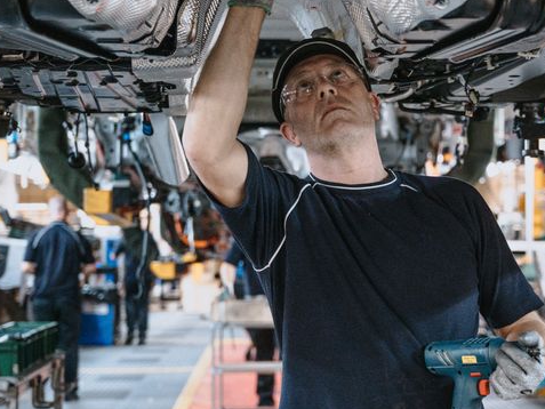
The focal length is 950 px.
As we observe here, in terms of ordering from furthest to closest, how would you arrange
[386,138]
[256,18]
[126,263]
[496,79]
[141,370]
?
[126,263], [141,370], [386,138], [496,79], [256,18]

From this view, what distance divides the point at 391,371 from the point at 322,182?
0.49 meters

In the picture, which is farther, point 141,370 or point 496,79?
point 141,370

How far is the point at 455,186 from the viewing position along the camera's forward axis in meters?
2.27

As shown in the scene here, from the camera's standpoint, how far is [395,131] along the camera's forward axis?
19.3 feet

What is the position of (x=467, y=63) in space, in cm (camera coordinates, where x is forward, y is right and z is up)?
(262, 55, 39)

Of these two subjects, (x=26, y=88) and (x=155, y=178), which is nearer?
(x=26, y=88)

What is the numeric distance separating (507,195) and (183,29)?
17.8m

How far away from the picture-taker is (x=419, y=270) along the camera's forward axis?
2.11 meters

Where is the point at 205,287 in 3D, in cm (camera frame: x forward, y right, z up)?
(2646, -183, -227)

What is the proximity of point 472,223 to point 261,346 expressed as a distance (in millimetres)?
6252

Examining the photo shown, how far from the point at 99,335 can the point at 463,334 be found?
490 inches

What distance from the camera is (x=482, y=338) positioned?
197 cm

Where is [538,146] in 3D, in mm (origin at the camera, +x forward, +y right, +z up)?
(3653, 1043, 226)

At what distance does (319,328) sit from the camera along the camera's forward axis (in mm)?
2090

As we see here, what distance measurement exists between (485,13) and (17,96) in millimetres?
2044

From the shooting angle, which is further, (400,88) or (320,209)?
(400,88)

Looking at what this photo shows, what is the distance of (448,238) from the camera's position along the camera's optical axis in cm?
216

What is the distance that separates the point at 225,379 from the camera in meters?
10.2

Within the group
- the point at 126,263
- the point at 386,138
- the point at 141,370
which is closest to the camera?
the point at 386,138

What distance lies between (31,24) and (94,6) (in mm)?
142

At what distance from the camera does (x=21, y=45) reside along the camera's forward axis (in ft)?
6.87

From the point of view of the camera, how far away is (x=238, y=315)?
25.0ft
